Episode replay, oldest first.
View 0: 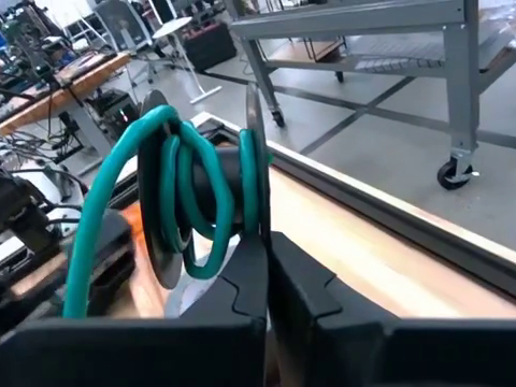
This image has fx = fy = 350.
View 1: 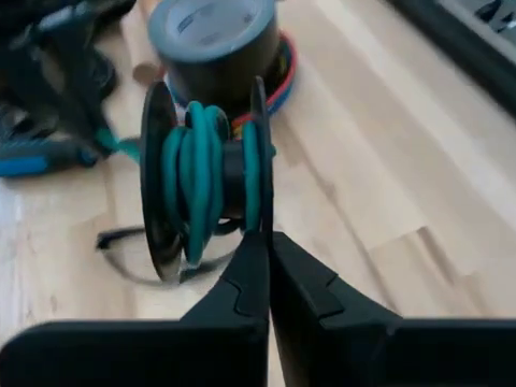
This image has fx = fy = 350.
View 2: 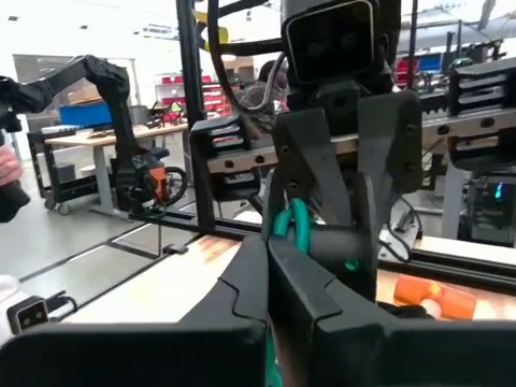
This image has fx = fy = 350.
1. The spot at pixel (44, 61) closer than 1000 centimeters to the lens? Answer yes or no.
Yes.
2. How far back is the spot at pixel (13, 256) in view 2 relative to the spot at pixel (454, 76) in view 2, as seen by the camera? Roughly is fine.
246 centimeters.
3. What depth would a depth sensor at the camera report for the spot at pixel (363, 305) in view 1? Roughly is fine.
6 centimeters.
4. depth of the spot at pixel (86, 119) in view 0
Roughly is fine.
196 centimeters.
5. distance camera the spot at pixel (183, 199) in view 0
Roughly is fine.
11 centimeters.
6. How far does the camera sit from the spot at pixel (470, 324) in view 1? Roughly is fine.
4 centimeters.
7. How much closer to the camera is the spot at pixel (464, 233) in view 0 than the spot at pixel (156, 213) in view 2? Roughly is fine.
65 centimeters.
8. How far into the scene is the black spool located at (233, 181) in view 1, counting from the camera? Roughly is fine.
11 centimeters.
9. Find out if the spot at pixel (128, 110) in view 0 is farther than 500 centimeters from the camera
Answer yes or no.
No.
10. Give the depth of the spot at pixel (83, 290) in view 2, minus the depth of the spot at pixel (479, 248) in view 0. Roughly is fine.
185 centimeters.
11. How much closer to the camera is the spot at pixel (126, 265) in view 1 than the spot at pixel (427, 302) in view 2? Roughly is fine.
23 centimeters.
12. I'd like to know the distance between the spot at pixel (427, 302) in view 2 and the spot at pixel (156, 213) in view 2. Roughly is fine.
71 centimeters.
